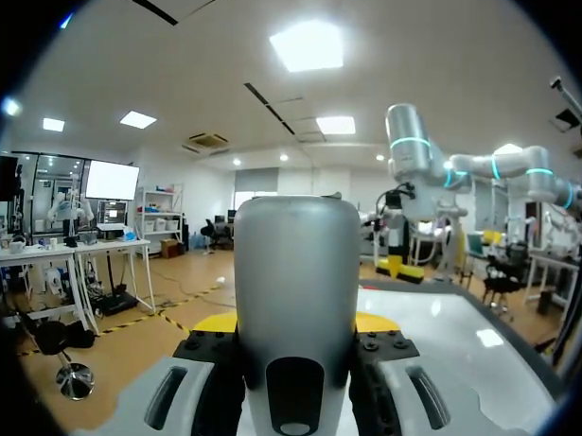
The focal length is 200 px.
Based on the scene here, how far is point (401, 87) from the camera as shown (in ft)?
5.768

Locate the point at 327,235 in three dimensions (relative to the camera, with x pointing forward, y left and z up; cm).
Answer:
(7.0, -1.3, -0.6)

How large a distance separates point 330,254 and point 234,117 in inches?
136.32

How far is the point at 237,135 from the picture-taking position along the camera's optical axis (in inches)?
146.17

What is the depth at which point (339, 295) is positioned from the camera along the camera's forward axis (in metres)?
0.070

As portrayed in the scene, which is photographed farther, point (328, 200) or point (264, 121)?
point (264, 121)

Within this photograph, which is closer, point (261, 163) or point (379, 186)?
point (379, 186)

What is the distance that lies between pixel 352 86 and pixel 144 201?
4238 millimetres

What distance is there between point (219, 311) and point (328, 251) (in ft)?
7.098

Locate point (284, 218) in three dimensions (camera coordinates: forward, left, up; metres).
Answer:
(0.070, 0.002, 0.000)

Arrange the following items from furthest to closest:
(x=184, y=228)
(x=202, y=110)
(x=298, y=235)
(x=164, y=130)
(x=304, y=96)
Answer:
(x=184, y=228) → (x=164, y=130) → (x=202, y=110) → (x=304, y=96) → (x=298, y=235)

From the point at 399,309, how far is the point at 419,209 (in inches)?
12.60

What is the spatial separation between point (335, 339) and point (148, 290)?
282.4 cm

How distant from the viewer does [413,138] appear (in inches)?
13.81

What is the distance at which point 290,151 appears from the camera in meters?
4.403

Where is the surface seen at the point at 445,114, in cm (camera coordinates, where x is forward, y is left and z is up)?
(196.9, -219.4, 154.1)

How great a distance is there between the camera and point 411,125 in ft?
1.166

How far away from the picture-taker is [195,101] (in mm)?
2306

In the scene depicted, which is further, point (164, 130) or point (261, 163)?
point (261, 163)

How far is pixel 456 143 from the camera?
8.603 feet

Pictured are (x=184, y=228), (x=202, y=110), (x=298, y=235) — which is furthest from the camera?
(x=184, y=228)

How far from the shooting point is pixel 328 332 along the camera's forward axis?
0.222ft

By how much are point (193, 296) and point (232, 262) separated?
192.3 cm
